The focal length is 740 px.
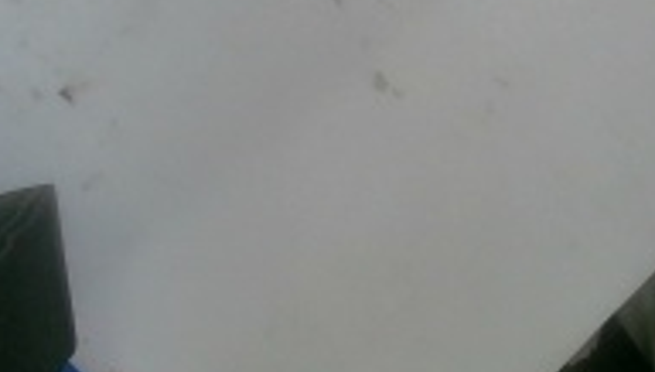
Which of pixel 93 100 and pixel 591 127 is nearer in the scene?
pixel 93 100

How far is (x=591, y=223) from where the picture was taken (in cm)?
36.4

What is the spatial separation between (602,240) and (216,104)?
199 mm

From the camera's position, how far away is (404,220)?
1.163ft

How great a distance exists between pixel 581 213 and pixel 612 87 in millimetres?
64

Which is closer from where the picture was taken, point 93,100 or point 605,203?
point 93,100

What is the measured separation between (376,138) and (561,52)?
3.96 inches

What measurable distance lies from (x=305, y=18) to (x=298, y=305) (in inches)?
5.31

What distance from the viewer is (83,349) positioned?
13.40 inches

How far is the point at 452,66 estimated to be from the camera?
0.356 m

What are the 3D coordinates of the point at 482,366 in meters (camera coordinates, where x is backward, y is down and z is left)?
(-0.359, 0.088, -0.076)

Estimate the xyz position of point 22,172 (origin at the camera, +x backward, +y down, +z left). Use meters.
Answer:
(-0.337, -0.006, 0.139)

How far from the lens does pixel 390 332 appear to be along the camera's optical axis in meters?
0.354

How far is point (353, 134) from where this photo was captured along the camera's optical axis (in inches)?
13.85

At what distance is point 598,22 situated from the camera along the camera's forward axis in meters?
0.363

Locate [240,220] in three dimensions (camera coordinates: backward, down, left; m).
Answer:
(-0.347, 0.016, 0.040)

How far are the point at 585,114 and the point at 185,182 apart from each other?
0.196 meters

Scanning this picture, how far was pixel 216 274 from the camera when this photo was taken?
1.135 ft

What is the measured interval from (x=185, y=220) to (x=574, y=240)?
189 millimetres

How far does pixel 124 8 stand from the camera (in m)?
0.341
